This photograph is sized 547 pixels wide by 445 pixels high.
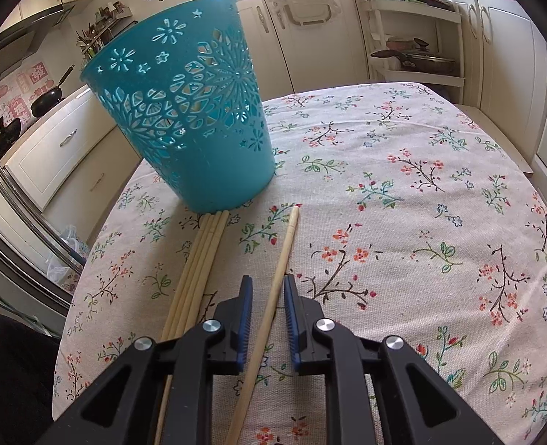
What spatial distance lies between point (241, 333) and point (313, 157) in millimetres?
171

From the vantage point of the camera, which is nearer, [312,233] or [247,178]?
[312,233]

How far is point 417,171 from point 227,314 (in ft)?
0.585

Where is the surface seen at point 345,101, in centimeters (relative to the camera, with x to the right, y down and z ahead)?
(9.9, -16.8, 26.7)

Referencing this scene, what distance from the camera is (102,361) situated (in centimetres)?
11.5

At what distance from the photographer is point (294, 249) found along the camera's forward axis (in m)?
0.146

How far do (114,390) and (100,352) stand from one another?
13.7 centimetres

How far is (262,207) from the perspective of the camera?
180 mm

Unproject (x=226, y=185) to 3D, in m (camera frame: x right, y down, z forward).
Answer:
(-0.036, -0.029, 0.169)

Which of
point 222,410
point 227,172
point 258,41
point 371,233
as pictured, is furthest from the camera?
point 258,41

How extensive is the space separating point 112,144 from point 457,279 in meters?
1.580

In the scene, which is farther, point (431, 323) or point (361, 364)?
point (431, 323)

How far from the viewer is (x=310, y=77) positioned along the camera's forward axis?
864 millimetres

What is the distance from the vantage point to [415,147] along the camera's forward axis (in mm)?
175

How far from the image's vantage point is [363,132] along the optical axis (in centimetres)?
21.0

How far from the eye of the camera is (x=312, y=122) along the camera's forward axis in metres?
0.248

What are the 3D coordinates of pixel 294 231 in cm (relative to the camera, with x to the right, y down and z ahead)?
(1.4, 0.6, 15.5)

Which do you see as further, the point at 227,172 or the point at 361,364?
the point at 227,172

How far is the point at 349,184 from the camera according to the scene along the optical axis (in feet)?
0.554

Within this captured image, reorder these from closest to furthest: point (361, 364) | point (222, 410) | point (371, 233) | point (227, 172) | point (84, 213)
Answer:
point (361, 364) → point (222, 410) → point (371, 233) → point (227, 172) → point (84, 213)

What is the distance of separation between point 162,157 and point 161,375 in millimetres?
134

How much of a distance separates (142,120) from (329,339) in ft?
0.498

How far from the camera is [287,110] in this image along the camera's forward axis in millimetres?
287
